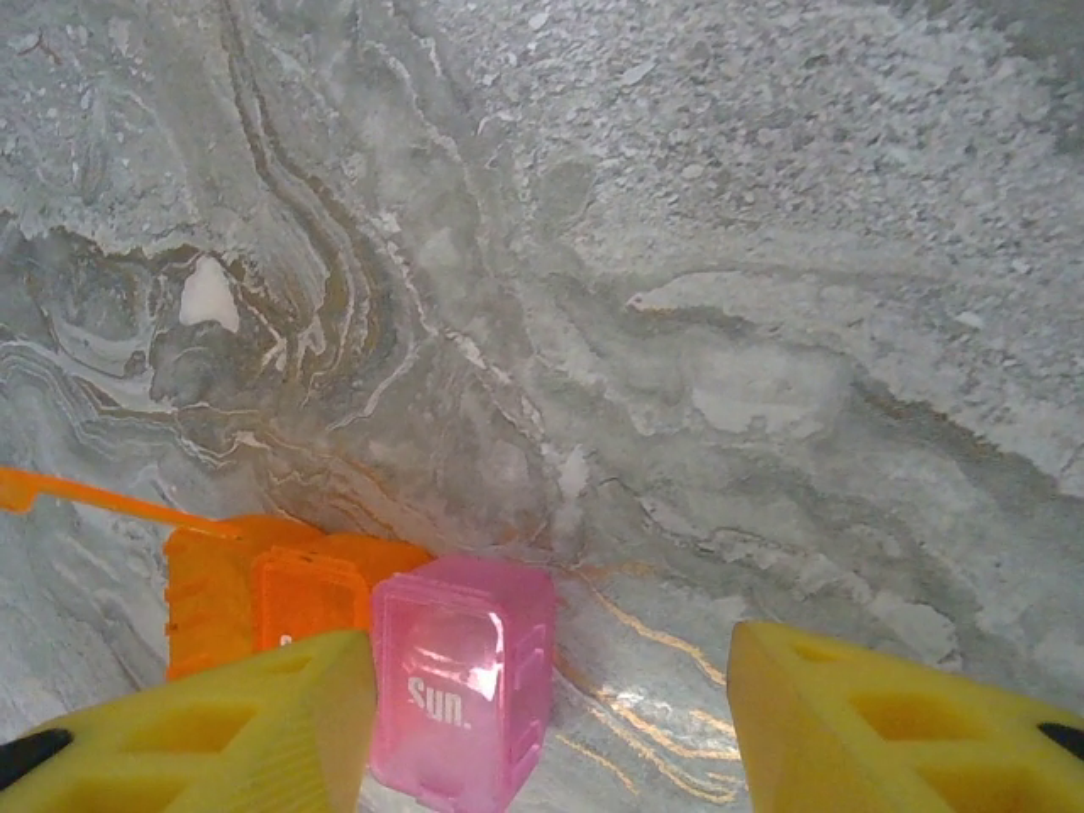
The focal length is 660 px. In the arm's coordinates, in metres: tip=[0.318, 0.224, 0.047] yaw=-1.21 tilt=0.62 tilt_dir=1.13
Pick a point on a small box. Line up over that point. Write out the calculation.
Small box: at (461, 634)
Spot straight below the gripper: (625, 598)
Offset right in the image ≈ -0.020 m
Offset up in the image ≈ -0.002 m
Image right, in the arm's axes = (cos(yaw), sin(yaw)) = (cos(-1.21), sin(-1.21)) = (0.353, -0.936)
Image up, in the arm's axes = (-sin(yaw), cos(yaw)) = (0.936, 0.353)
Move = offset right × image right + offset up × image up = -0.020 × (0.353, -0.936) + (-0.002) × (0.936, 0.353) = (-0.009, 0.018) m
New position = tip + move = (0.318, 0.224) + (-0.009, 0.018) = (0.309, 0.242) m
Distance to move = √((-0.009)² + 0.018²) = 0.02012 m
Lined up before moving (within 0.02 m)? 0.02012 ≥ 0.02, so no
